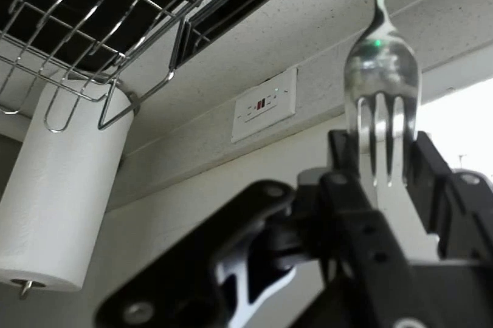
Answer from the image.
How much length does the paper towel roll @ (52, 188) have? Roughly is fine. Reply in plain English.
The physical length of the paper towel roll @ (52, 188) comes to roughly 266 millimetres.

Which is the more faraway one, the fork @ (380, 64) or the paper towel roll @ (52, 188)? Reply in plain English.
Of the fork @ (380, 64) and the paper towel roll @ (52, 188), the one with the larger depth is the paper towel roll.

